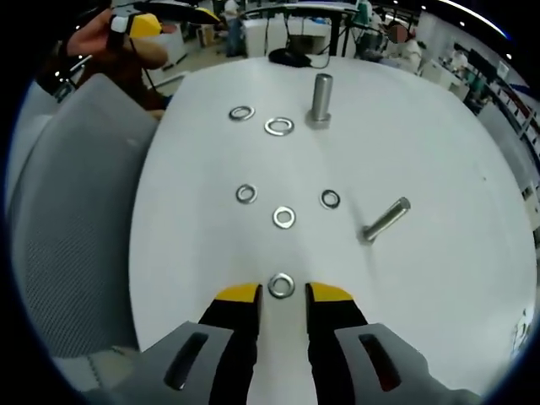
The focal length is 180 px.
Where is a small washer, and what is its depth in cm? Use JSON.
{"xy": [278, 132], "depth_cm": 19.7}
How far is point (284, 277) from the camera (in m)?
0.13
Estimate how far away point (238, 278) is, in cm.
12.7
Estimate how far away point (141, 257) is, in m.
0.13
